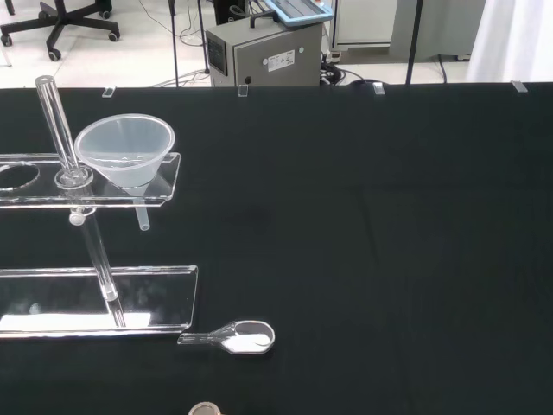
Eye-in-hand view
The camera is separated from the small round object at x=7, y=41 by two hundred fifty-three centimetres.
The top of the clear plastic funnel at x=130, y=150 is twenty-three centimetres above the table.
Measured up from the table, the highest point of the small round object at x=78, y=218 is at sixteen centimetres.
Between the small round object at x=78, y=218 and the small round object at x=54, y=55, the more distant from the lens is the small round object at x=54, y=55.
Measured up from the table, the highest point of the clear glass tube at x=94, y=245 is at twelve centimetres.
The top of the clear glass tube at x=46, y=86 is twenty-eight centimetres above the table.
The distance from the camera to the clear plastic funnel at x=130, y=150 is fifty-two centimetres.
